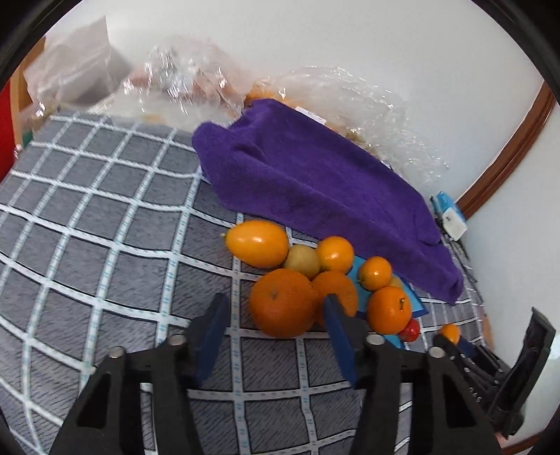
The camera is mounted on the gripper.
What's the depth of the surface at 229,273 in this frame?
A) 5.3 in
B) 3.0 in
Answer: A) 5.3 in
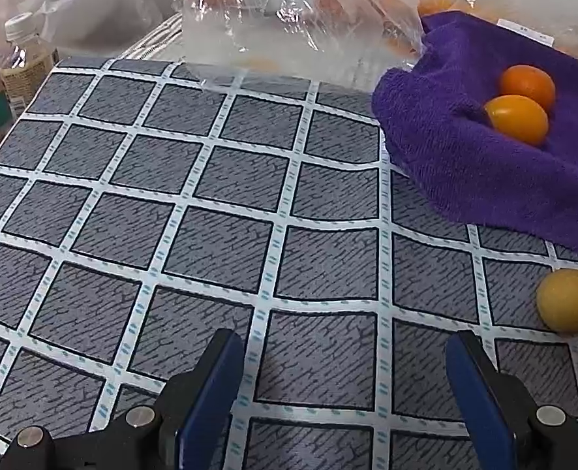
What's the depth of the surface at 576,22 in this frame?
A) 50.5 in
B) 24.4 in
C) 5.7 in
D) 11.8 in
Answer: D) 11.8 in
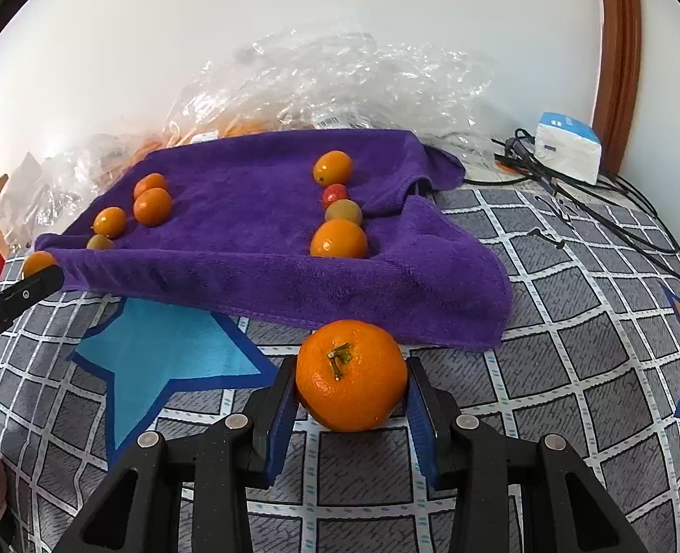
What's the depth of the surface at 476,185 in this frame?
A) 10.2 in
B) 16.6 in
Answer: A) 10.2 in
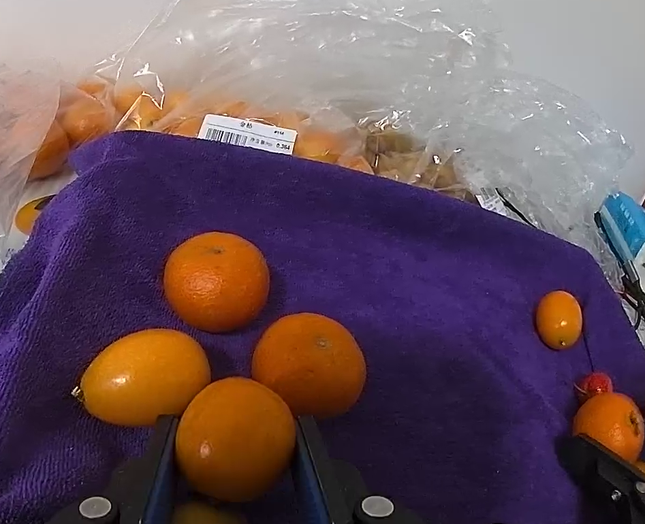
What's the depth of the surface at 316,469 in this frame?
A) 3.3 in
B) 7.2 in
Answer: A) 3.3 in
